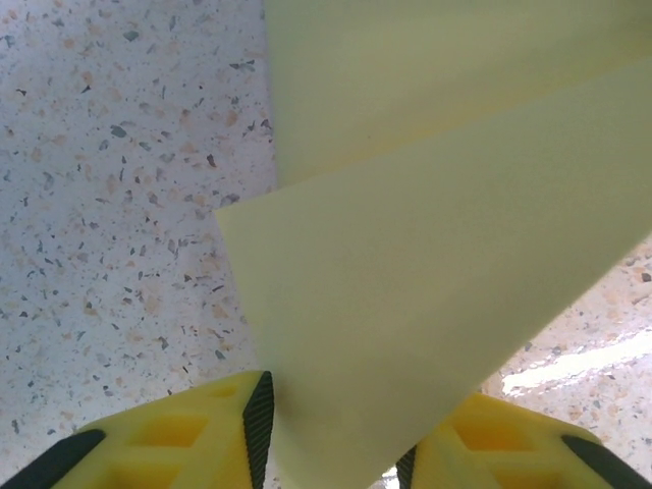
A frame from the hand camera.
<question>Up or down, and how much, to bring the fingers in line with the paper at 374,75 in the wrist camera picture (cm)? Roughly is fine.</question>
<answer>7 up</answer>
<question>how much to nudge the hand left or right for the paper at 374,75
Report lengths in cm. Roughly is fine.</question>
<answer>1 right</answer>
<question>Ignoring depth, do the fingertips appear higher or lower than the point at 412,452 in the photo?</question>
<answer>higher</answer>
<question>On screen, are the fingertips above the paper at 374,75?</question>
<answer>no</answer>
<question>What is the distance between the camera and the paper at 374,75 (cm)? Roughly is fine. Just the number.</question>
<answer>10</answer>
